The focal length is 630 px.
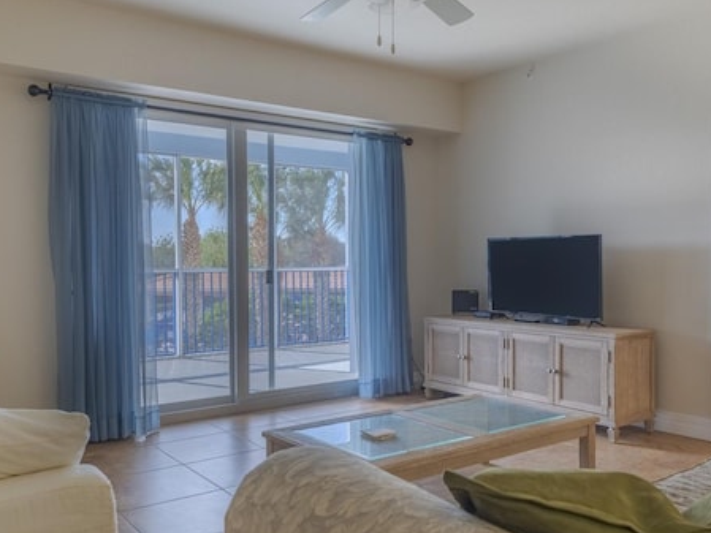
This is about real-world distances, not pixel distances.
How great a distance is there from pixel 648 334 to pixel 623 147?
4.24 ft

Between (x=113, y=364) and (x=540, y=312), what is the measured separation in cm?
294

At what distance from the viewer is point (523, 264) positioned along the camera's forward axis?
15.2 ft

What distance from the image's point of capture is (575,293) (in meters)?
4.28

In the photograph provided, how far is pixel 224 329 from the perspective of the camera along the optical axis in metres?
4.66

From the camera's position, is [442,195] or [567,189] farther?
[442,195]

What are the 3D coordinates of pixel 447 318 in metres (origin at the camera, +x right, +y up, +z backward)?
(0.75, -0.42, -5.05)

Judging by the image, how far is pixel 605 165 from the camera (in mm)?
4426

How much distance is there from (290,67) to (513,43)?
63.1 inches

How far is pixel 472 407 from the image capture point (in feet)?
10.2

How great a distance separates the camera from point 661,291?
13.5 feet

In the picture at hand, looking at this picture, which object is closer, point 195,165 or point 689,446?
point 689,446

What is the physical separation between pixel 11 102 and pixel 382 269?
2889 mm

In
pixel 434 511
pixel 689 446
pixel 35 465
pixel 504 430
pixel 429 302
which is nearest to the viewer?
pixel 434 511

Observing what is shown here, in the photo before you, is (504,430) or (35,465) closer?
(35,465)

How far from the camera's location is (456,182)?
5605mm

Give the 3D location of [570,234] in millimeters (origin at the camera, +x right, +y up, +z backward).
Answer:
(1588, 232, -4597)

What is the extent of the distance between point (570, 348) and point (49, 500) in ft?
11.3

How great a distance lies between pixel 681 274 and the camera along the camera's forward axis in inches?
157

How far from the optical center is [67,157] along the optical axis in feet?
12.7

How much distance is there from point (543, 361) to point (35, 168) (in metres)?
3.51

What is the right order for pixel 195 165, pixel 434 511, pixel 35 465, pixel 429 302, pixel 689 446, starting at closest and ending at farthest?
pixel 434 511 → pixel 35 465 → pixel 689 446 → pixel 195 165 → pixel 429 302

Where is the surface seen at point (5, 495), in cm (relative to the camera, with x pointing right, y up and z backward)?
(-73, -48, -130)
